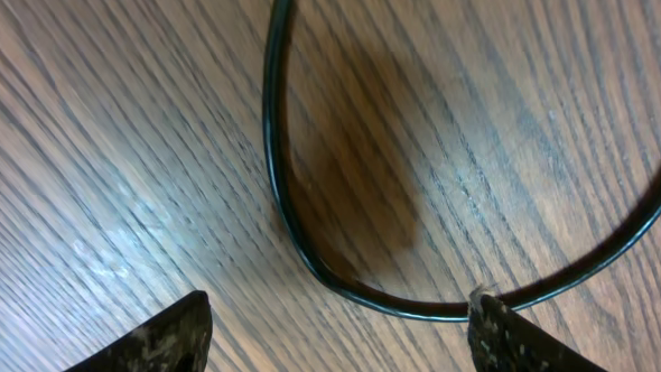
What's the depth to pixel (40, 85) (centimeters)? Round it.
11
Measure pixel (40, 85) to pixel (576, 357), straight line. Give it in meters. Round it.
0.15
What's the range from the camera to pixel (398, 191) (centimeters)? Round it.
12
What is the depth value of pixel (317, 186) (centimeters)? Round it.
12
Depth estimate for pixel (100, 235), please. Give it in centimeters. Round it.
13
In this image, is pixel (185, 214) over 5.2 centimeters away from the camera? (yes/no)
Yes
